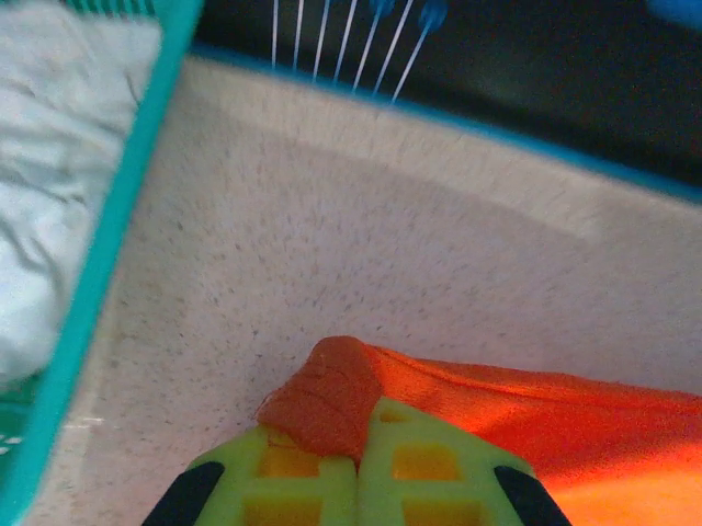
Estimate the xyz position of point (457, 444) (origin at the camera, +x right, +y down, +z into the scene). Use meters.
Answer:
(0.017, 0.030, 0.069)

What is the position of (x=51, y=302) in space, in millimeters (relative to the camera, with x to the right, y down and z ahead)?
(-180, 24, 253)

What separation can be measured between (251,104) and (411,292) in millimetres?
201

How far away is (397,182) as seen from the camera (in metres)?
0.359

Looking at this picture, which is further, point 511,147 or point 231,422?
point 511,147

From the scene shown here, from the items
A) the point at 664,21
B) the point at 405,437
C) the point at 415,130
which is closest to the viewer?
the point at 405,437

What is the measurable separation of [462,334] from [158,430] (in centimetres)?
23.1

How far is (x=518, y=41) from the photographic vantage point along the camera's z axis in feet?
0.997

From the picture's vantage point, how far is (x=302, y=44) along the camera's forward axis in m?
0.342

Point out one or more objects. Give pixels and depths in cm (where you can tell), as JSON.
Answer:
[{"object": "orange fabric", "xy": [330, 396]}, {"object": "white cloth", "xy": [55, 197], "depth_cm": 26.8}]

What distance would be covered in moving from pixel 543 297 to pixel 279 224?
229mm

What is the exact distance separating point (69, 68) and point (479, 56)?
300 mm

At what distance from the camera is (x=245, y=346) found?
30.6cm

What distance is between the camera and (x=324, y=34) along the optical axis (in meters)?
0.329

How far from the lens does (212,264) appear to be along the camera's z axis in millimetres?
315

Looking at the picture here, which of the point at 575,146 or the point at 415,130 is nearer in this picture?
the point at 415,130

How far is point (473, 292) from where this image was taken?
1.145 feet

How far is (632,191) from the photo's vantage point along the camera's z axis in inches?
15.92
